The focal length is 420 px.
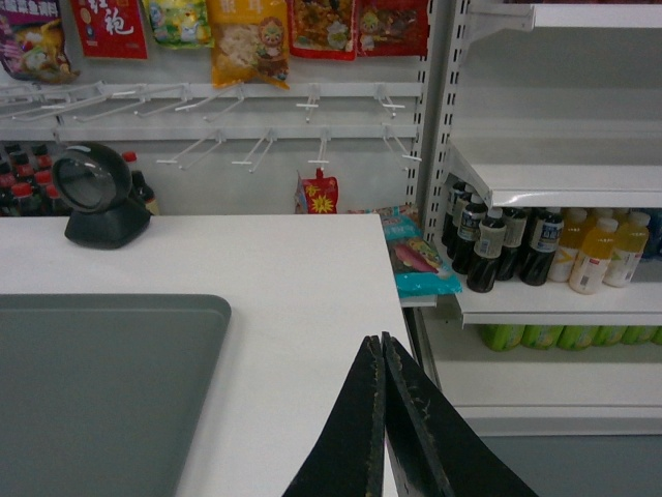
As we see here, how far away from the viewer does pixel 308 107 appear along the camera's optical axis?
97.2cm

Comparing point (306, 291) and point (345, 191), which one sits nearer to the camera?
point (306, 291)

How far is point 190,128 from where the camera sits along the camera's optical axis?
1000 millimetres

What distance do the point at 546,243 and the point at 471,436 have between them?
98.7 centimetres

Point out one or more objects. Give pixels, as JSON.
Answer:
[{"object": "shelf", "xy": [559, 186]}]

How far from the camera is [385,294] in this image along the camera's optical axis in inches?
19.32

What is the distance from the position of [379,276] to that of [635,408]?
3.031 ft

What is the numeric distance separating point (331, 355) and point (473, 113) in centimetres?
83.2

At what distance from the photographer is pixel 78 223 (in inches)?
22.10

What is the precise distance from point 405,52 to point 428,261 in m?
0.456

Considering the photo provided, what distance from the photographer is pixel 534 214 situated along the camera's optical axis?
3.102 ft

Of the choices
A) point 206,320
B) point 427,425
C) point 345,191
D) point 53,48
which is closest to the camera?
point 427,425

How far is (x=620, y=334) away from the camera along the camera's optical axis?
1.146 metres

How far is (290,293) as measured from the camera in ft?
1.605

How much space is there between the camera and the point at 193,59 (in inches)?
36.38

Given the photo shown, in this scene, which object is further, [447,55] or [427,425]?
[447,55]

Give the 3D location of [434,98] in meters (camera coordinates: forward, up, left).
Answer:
(1.015, 0.386, -0.231)

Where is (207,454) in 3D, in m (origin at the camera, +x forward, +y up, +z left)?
(0.318, -0.151, 0.102)
